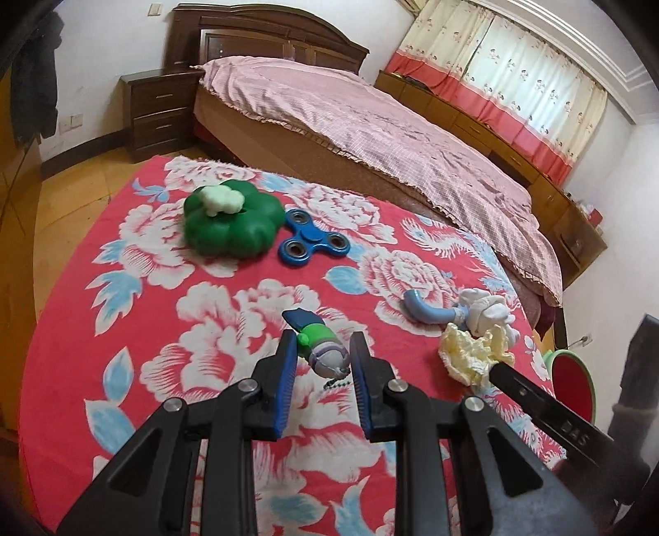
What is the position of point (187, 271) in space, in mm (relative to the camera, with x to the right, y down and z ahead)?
(-109, -1, 178)

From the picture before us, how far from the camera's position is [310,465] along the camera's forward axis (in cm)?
12.0

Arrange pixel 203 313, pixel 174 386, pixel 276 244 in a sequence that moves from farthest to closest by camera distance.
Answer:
1. pixel 276 244
2. pixel 203 313
3. pixel 174 386

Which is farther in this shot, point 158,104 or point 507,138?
point 507,138

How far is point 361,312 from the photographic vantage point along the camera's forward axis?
20.9cm

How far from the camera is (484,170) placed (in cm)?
122.7

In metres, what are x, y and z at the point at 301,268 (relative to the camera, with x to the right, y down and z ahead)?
(-0.022, -0.004, 0.219)

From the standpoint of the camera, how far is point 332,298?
0.685 feet

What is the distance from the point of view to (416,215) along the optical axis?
14.03 inches

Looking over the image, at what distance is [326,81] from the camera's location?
1.356 metres

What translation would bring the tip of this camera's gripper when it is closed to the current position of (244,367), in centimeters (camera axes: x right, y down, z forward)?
(-5.3, 2.6, 1.9)

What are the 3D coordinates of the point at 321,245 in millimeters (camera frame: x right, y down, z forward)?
(-5, -26, 235)

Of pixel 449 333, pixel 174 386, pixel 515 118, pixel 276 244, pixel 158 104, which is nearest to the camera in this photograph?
pixel 174 386

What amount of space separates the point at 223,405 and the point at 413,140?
4.001 ft

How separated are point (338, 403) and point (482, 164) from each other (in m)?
1.726

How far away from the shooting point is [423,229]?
0.339 m

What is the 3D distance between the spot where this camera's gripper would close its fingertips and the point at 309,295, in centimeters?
7.5

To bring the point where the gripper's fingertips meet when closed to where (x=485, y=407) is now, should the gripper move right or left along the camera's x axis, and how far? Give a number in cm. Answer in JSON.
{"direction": "right", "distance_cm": 5.0}

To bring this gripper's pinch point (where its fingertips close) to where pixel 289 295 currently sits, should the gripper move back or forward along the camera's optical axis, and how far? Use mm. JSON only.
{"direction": "forward", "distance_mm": 65}

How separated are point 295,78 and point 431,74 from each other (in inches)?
87.56

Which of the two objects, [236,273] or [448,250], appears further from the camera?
[448,250]

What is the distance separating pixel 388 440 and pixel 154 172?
0.339 metres

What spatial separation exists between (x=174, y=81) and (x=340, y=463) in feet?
5.161

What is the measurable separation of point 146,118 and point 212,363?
1.465m

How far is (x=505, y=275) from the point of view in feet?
1.155

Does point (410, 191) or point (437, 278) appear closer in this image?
point (437, 278)

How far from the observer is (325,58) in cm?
169.4
